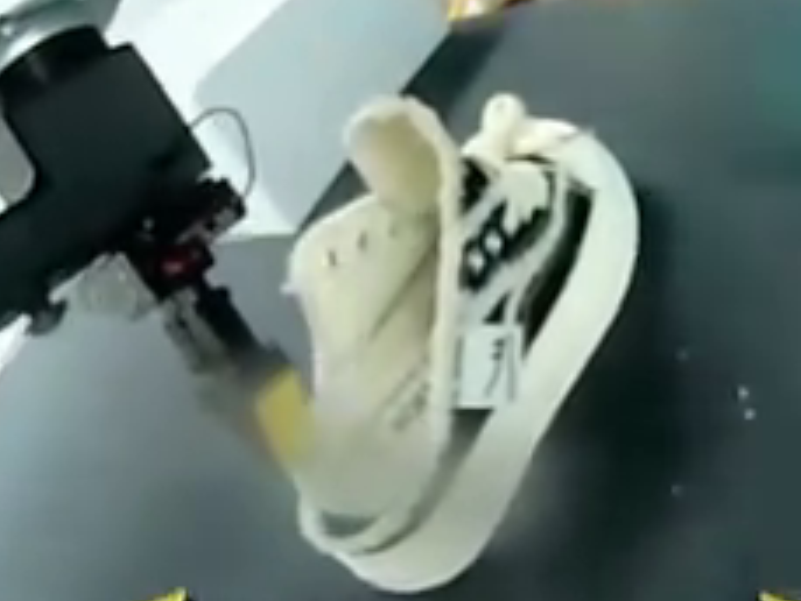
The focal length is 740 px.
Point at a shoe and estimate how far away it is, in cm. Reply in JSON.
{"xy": [463, 291], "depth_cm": 29.3}
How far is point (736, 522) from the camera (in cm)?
26.4
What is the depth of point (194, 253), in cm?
25.2
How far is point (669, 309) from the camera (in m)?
0.345
